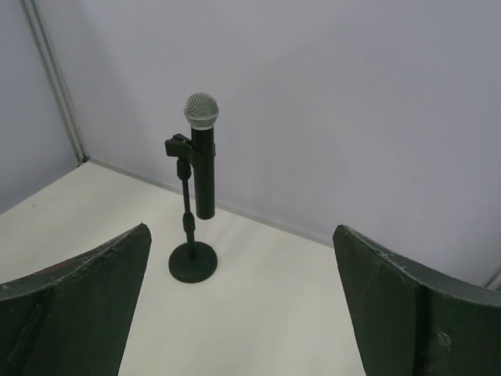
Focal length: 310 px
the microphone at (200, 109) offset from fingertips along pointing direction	11.5 inches
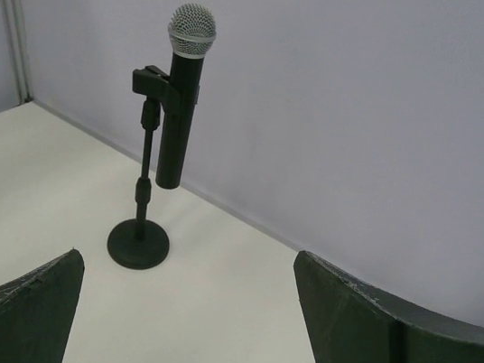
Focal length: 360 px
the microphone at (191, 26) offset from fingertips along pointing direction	11.5 inches
